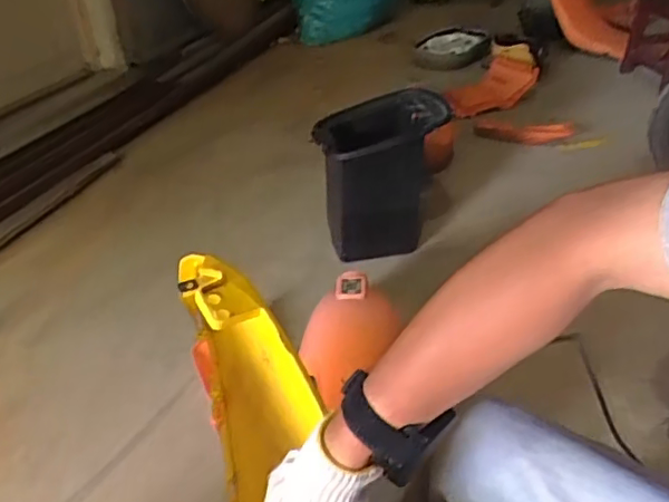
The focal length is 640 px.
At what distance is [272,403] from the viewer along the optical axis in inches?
24.99

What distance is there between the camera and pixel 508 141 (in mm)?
2157

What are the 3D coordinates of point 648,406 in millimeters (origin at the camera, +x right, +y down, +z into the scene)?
(543, 269, 1103)

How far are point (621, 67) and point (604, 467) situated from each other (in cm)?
248.0

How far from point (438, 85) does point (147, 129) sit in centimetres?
118.7

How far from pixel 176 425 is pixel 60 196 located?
1.113 meters

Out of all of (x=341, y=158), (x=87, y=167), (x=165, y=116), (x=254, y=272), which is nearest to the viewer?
(x=341, y=158)

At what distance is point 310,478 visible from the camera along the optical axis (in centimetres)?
42.6

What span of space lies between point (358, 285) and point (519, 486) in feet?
2.250

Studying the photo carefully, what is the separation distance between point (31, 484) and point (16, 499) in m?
0.032

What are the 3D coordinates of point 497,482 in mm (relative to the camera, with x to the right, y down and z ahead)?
(135, 191, 525)

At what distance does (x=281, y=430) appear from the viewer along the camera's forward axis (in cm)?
64.3

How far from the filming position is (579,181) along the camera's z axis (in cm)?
203.5

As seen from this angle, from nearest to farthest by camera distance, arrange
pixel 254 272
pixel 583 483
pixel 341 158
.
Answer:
1. pixel 583 483
2. pixel 341 158
3. pixel 254 272

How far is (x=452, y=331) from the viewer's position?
0.401m

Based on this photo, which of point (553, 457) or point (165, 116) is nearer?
point (553, 457)

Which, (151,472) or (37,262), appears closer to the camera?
(151,472)

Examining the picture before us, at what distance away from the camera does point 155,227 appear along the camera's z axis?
1.846 m

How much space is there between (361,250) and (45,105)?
160.8 cm

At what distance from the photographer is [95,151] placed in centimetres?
217.6

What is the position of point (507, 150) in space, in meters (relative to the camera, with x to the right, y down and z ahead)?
(0.566, -0.329, 2.080)

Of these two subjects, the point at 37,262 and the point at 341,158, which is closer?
the point at 341,158

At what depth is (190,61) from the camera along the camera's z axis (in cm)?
280.0
